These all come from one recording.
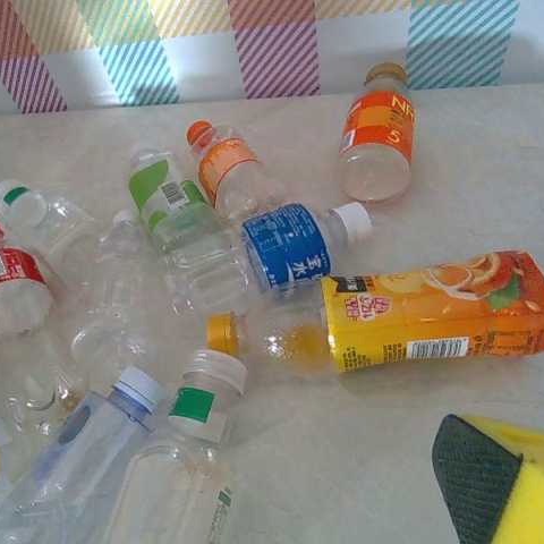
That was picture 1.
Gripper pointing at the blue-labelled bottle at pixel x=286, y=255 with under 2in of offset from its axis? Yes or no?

no

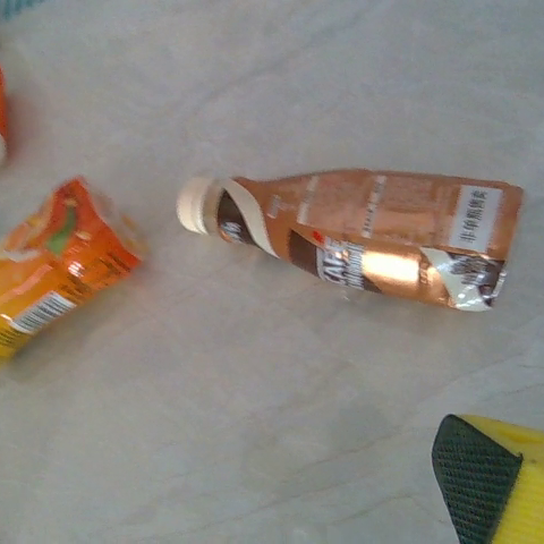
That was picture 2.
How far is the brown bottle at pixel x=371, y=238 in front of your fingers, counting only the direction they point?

Roughly 4.3in.

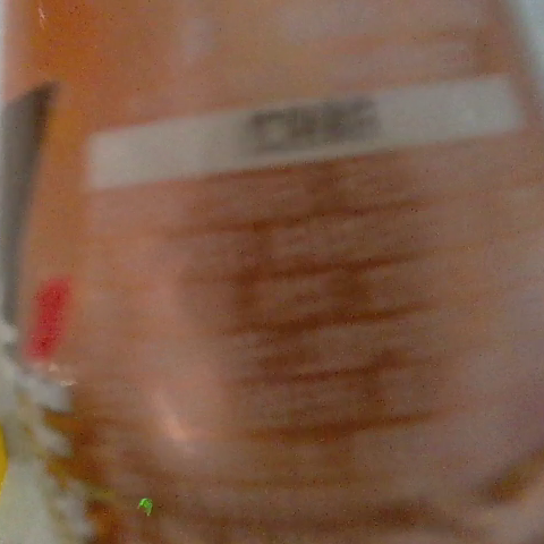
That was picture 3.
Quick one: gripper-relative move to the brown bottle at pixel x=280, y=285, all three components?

0.4in to the right, 1.5in up and 0.1in back.

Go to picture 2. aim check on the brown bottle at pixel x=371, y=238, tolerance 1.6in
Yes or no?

no

